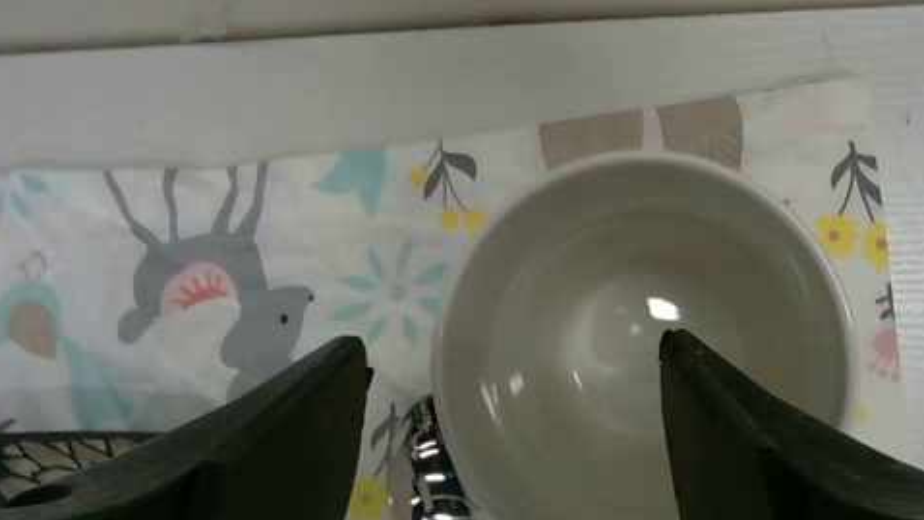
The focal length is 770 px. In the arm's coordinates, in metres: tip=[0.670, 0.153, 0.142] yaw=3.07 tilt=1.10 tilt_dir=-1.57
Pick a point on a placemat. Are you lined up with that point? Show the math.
Placemat: at (57, 321)
Going straight down, the gripper lands at: (568, 374)
Offset right in the picture ≈ -0.187 m
Offset up in the picture ≈ 0.023 m
Picture right, in the arm's axes = (cos(yaw), sin(yaw)) = (cos(3.07), sin(3.07)) = (-0.997, 0.072)
Picture up, in the arm's axes = (-sin(yaw), cos(yaw)) = (-0.072, -0.997)
Move = offset right · picture right + offset up · picture up = -0.187 · (-0.997, 0.072) + 0.023 · (-0.072, -0.997) = (0.185, -0.036) m
Goal = tip + move = (0.670, 0.153) + (0.185, -0.036) = (0.855, 0.117) m
Length of the move = √(0.185² + (-0.036)²) = 0.188 m
Lined up (within 0.02 m)? 0.188 ≥ 0.02, so no
